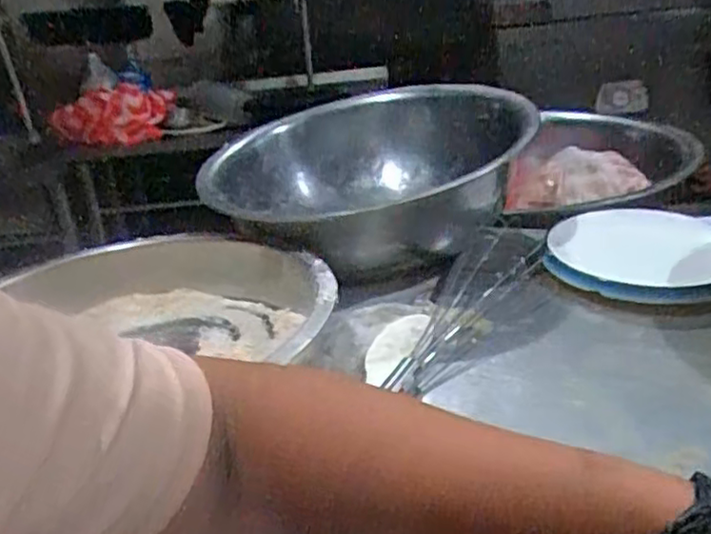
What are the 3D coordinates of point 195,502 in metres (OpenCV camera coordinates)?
(-0.070, 0.103, 0.299)

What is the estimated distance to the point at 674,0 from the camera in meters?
1.78

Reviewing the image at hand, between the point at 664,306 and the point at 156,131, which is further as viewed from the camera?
the point at 156,131

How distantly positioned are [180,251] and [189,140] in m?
1.40

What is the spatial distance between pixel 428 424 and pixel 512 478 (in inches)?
1.60

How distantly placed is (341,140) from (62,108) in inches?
66.39

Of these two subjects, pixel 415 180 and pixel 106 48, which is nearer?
pixel 415 180

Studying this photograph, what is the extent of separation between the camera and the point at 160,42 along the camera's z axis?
2.25m

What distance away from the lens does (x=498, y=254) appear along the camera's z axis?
734 millimetres

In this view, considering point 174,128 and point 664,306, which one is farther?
point 174,128

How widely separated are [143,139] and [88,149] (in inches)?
10.00

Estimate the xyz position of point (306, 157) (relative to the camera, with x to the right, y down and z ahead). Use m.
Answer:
(-0.071, -0.160, 1.003)

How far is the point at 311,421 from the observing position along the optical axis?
0.30m

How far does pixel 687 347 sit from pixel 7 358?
552 mm

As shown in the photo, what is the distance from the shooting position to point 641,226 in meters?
0.78

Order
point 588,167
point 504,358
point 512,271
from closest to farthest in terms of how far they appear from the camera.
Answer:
point 504,358, point 512,271, point 588,167

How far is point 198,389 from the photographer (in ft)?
0.93

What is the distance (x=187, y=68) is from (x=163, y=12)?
0.17m

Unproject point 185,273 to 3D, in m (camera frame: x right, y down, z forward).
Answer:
(-0.198, 0.008, 0.800)

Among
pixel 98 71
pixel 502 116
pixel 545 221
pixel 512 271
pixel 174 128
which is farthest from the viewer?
pixel 98 71

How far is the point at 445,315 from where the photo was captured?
635 mm

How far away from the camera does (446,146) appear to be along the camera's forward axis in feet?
3.25

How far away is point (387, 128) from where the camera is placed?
102.0 cm
